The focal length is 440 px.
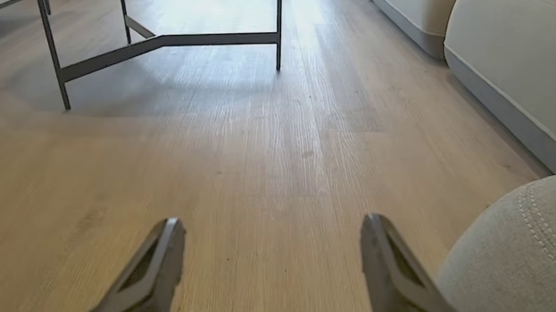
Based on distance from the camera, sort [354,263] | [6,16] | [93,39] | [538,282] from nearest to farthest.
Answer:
[538,282] < [354,263] < [93,39] < [6,16]

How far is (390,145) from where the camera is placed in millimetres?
1070

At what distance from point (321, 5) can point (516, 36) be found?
60.30 inches

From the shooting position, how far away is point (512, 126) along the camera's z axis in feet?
3.397

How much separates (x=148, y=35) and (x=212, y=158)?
29.60 inches

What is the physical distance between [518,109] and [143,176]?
2.780 ft

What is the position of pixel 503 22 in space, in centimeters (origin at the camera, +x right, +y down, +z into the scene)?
(54.2, -32.0, 106.6)

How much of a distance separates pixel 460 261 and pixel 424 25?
4.530ft

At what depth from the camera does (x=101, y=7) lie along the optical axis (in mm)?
2429

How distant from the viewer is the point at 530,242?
28.0 centimetres

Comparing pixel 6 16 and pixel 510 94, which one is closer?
pixel 510 94

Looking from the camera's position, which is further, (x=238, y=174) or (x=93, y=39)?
(x=93, y=39)

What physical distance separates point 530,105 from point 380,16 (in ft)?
4.543

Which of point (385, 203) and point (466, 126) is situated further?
point (466, 126)

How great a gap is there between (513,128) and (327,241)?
0.574 meters

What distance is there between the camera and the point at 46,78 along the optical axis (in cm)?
148.5

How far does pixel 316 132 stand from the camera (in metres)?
1.131

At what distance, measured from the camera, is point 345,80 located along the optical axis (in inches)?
56.62

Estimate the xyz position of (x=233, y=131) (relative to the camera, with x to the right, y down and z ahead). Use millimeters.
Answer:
(-114, -62, 1134)

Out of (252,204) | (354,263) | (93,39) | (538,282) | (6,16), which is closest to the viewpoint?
(538,282)

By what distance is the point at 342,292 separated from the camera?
2.196 feet

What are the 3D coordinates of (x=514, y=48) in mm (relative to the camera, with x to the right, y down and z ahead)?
(544, -247, 1023)

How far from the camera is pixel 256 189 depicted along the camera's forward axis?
90.8 centimetres
